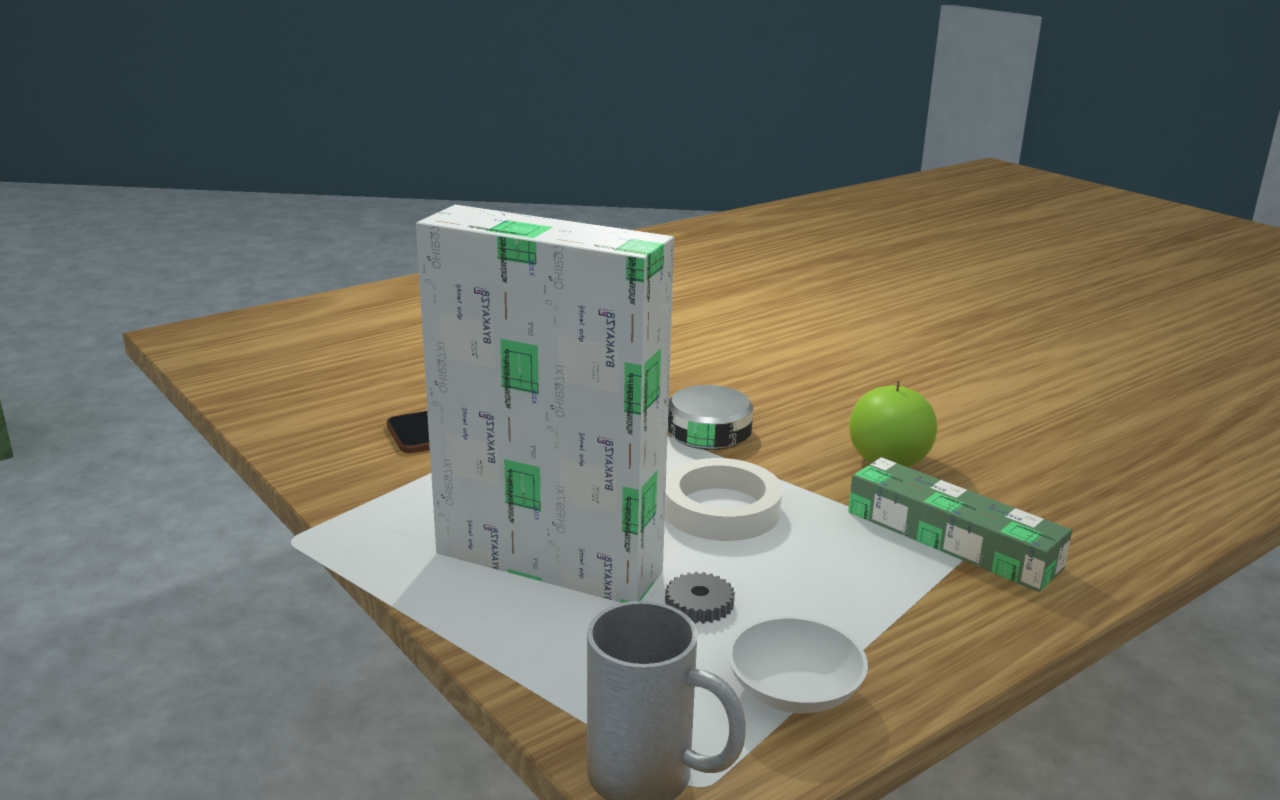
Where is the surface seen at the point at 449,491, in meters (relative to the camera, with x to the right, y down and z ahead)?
(-0.151, 0.073, 0.932)

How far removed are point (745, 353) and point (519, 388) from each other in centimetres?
54.7

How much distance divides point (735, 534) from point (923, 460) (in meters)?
0.25

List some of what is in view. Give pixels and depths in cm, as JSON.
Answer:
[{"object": "box", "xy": [548, 396], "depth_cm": 85.8}, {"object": "gear", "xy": [700, 596], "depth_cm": 89.7}]

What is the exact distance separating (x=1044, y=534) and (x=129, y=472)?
194.7 cm

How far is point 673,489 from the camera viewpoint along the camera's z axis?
1.02m

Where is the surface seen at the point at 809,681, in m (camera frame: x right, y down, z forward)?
(0.118, 0.196, 0.818)

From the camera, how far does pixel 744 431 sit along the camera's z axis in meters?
1.15

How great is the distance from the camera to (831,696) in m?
0.80

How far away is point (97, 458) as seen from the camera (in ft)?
7.86

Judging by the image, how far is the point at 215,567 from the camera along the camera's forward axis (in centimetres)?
204.4

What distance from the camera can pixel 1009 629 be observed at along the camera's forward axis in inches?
34.89

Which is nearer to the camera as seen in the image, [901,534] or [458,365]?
[458,365]

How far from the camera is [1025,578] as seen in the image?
935 mm

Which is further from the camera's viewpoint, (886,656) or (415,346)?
(415,346)

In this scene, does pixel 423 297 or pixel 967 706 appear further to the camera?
pixel 423 297

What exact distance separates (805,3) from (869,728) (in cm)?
343.6

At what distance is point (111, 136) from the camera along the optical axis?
421.3cm
